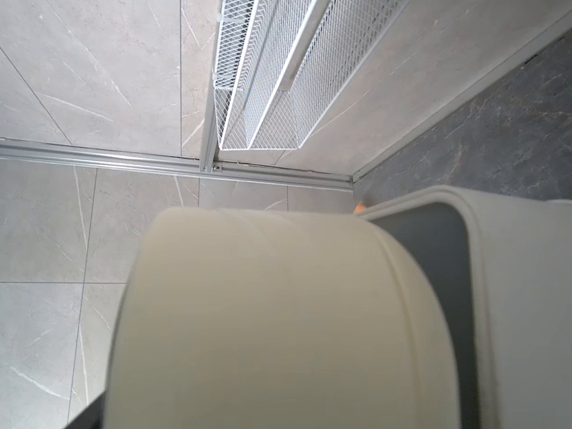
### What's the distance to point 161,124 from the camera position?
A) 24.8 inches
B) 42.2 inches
A) 24.8 inches

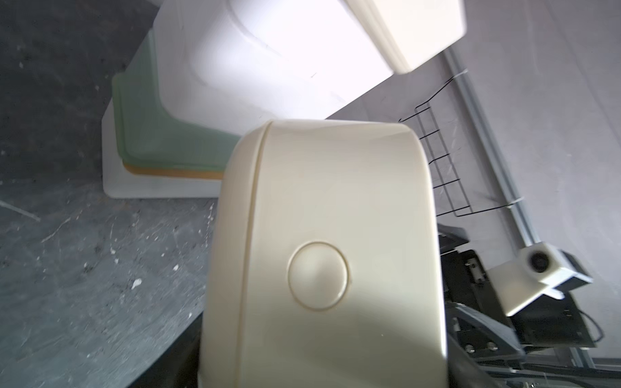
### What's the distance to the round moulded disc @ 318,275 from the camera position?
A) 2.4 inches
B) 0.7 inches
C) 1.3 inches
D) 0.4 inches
A) 2.4 inches

